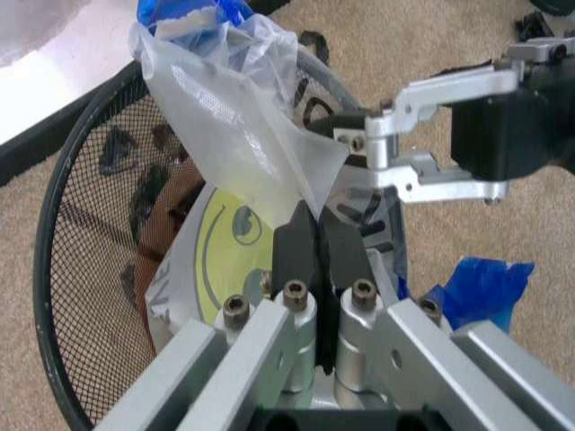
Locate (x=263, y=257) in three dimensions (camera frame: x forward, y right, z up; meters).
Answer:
(0.183, -0.014, -0.019)

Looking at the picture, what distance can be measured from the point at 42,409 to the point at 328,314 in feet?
1.546

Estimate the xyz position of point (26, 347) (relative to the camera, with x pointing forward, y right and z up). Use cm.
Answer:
(39.7, -35.6, -13.6)

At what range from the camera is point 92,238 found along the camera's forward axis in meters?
0.427

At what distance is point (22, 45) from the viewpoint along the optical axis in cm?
24.1

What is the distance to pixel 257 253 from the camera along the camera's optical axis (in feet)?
0.606

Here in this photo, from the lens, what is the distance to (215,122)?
6.21 inches

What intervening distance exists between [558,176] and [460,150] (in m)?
0.515

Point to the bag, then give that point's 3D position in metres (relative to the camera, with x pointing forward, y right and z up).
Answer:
(234,99), at (0.152, -0.026, 0.045)

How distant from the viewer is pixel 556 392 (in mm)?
61

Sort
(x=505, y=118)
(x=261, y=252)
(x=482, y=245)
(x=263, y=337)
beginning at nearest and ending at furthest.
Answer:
(x=263, y=337)
(x=505, y=118)
(x=261, y=252)
(x=482, y=245)

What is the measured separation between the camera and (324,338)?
0.332ft

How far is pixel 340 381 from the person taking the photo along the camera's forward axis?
0.098 m

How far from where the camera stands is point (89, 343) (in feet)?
1.316

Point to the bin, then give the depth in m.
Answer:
(99, 260), 0.424 m

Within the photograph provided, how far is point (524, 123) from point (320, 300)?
103 mm

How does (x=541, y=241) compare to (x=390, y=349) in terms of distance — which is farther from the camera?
(x=541, y=241)

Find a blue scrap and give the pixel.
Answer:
(481, 284)

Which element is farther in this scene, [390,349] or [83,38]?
[83,38]
